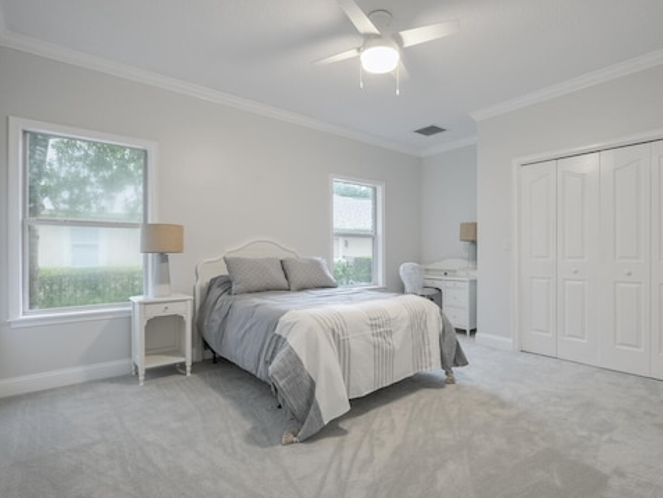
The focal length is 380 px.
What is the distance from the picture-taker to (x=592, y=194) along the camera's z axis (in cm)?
333

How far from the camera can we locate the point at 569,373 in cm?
316

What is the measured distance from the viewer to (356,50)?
2584mm

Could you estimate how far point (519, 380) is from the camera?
303 centimetres

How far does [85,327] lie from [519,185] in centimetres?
423

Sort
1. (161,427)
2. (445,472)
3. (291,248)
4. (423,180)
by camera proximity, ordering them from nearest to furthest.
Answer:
(445,472) < (161,427) < (291,248) < (423,180)

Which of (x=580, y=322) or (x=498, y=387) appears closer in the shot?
(x=498, y=387)

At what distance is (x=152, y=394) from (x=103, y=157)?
2032 mm

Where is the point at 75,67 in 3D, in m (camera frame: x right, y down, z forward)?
(-2.05, -1.47, 3.27)

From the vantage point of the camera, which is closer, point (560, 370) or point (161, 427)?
point (161, 427)

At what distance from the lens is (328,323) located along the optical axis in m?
2.41

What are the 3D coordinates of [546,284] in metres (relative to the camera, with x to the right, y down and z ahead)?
(2.17, 0.35, 3.67)

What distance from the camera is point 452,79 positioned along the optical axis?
3435 millimetres

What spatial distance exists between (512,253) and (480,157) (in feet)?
3.80

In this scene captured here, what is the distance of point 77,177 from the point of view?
3363 mm

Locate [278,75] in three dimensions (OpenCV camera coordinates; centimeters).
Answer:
(-46, -157, 352)

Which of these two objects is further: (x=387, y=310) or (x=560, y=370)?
(x=560, y=370)

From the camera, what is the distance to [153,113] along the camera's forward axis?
3627 millimetres

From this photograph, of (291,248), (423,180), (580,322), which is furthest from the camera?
(423,180)

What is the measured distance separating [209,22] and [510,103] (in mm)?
2949

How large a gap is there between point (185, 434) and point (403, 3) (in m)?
2.96

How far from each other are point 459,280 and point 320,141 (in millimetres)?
2478

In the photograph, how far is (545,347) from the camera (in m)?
3.67
